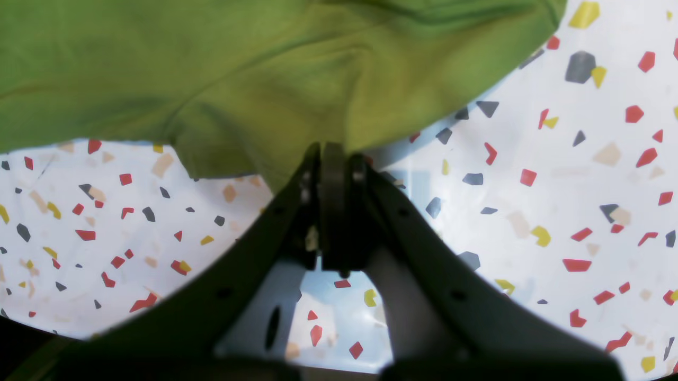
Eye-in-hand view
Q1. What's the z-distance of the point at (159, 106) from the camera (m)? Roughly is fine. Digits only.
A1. 0.15

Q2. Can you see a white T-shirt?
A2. No.

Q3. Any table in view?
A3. Yes.

